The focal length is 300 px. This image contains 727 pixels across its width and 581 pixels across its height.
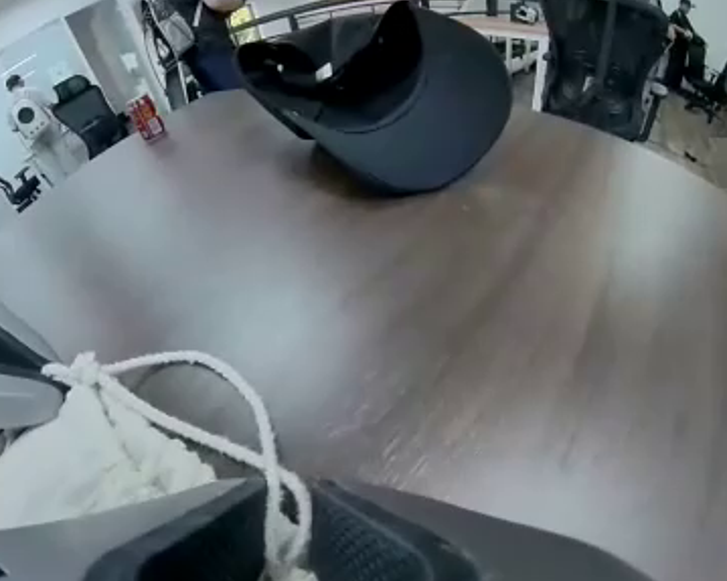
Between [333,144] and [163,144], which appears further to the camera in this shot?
[163,144]

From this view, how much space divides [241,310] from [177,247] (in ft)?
0.344

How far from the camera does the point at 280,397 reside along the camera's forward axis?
0.126m

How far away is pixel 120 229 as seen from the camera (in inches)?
9.99

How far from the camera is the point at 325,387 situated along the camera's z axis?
12.9cm

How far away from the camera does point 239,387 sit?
0.128m

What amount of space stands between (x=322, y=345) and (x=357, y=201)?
0.407 feet

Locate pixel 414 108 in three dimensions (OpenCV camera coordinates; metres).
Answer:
(0.044, -0.142, 0.230)

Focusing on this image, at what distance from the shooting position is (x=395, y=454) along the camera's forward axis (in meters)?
0.108

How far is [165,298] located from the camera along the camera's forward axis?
0.175 metres

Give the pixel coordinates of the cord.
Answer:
(193, 369)

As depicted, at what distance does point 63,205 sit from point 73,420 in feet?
1.652

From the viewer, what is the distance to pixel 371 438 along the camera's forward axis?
0.113m

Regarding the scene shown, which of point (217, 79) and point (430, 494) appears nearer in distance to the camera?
point (430, 494)

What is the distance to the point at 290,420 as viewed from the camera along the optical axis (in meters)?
0.118

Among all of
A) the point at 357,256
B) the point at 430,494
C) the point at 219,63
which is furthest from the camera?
the point at 219,63

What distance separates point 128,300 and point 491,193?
0.901 ft

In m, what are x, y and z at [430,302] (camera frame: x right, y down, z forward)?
(0.034, 0.006, 0.158)
